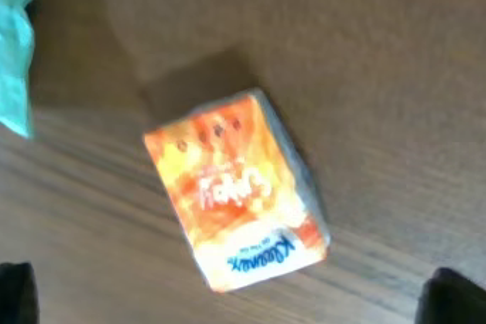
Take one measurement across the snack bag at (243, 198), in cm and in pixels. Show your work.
Physical size ≈ 7.2 cm
Endpoints: (203, 106), (277, 274)
Apparent size = sqrt((277 - 203)^2 + (274 - 106)^2) = 184 px
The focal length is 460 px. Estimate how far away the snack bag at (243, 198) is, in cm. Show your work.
Depth = focal length * physical size / apparent size = 460 * 7.2 / 184 = 18.0 cm
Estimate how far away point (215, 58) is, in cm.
20.5
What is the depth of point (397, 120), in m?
0.192
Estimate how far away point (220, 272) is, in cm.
18.4
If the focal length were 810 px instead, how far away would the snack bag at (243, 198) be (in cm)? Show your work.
Depth = focal length * physical size / apparent size = 810 * 7.2 / 184 = 31.7 cm
